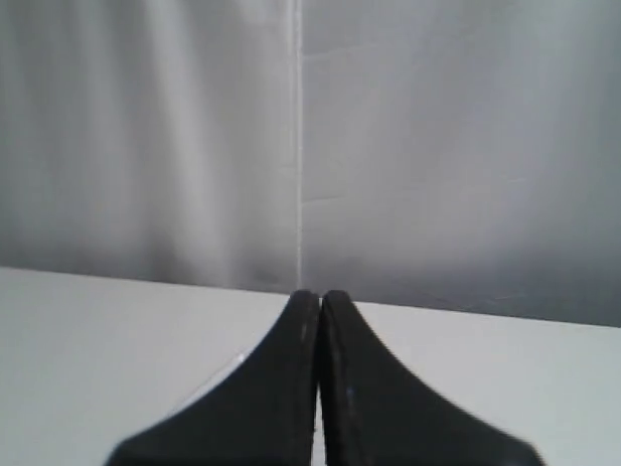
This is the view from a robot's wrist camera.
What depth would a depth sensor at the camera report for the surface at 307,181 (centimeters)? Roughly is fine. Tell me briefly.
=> About 89 cm from the camera.
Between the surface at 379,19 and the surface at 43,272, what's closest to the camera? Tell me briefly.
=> The surface at 379,19 is in front.
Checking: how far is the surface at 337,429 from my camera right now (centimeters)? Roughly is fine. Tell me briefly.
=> It's 7 cm away.
